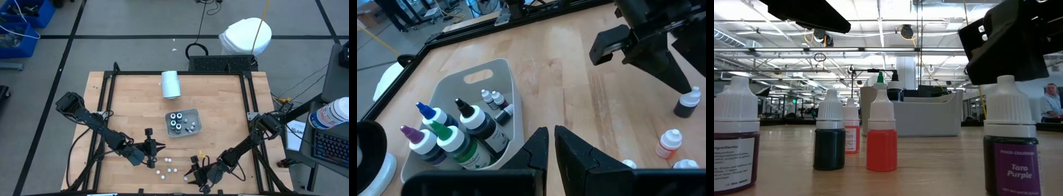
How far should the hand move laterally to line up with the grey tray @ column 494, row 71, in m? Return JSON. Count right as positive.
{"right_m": -0.082}

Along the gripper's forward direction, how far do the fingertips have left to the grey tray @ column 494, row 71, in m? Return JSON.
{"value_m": 0.226}

